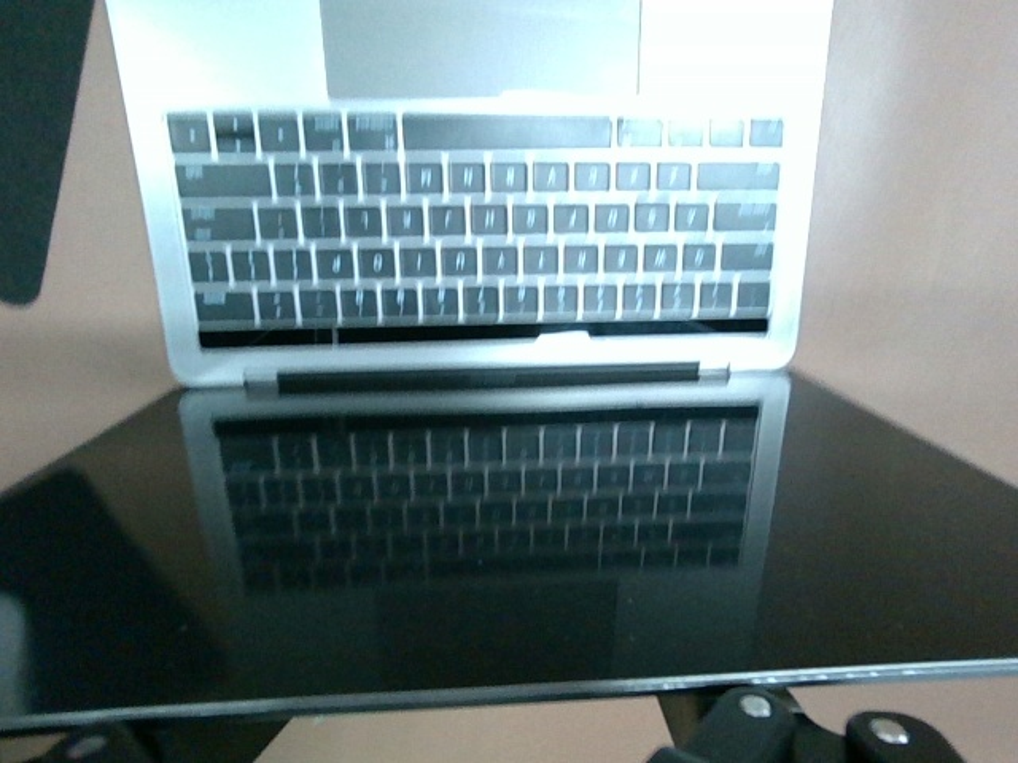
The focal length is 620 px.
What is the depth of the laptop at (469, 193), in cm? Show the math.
Physical size ≈ 30.1 cm
Edge pixels: (142, 193), (810, 193)
Apparent size = 810 - 142 = 668 px
Depth = focal length * physical size / apparent size = 620 * 30.1 / 668 = 27.9 cm
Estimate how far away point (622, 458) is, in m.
0.221
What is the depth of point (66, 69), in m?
0.256
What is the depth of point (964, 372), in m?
0.321
